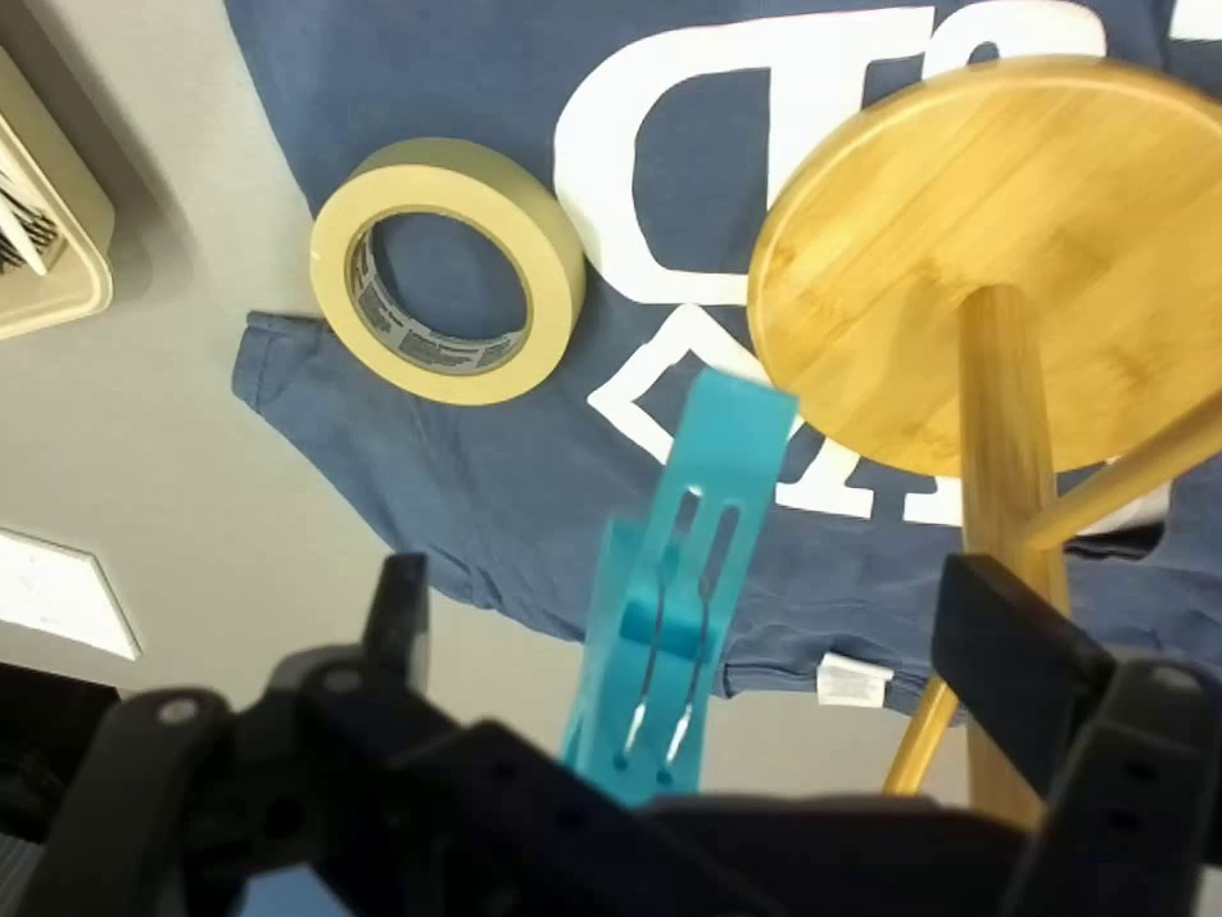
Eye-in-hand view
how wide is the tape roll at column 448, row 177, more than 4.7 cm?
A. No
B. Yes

B. Yes

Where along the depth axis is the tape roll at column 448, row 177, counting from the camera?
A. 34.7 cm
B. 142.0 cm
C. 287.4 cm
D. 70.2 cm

A. 34.7 cm

